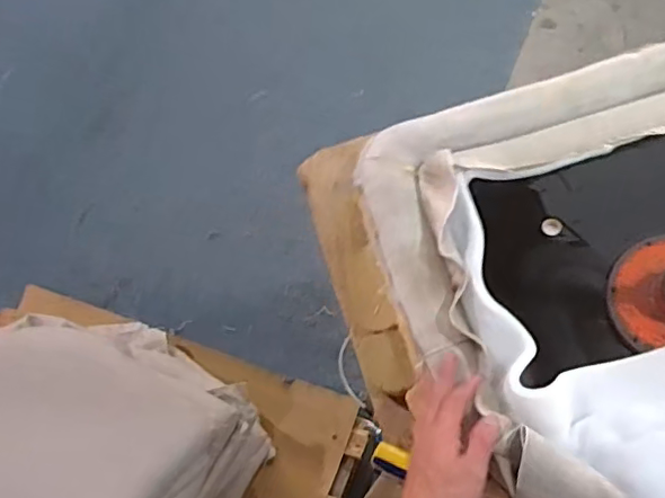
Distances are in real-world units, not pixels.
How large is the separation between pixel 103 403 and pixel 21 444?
0.144 m

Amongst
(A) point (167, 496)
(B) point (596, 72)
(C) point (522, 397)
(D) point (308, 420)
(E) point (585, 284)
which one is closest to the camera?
(C) point (522, 397)

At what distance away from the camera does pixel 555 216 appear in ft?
2.229

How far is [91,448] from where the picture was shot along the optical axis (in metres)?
1.254

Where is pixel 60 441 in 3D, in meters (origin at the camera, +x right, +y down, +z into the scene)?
(-0.489, 0.358, 1.262)

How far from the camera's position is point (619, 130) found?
27.45 inches

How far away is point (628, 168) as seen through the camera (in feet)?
2.249

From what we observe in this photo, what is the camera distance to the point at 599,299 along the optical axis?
0.630 metres

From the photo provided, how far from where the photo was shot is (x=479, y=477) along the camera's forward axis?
501mm

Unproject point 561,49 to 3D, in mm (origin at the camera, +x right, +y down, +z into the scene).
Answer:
(770, -667, 2130)

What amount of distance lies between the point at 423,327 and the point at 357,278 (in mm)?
119

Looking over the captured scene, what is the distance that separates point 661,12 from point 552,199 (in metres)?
1.866

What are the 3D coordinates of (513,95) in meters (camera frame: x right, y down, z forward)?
(0.210, -0.176, 0.738)

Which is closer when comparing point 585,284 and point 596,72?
point 585,284

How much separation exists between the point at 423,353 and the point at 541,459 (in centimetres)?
16.8

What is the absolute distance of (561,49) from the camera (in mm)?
2130

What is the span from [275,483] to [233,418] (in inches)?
12.38

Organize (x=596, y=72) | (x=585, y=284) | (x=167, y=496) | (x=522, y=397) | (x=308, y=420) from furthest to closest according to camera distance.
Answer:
(x=308, y=420)
(x=167, y=496)
(x=596, y=72)
(x=585, y=284)
(x=522, y=397)

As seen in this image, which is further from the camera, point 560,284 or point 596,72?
point 596,72

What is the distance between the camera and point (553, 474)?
498 millimetres

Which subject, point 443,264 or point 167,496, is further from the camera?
point 167,496

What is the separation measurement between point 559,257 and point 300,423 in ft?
3.506

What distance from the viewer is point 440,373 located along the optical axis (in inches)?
23.41
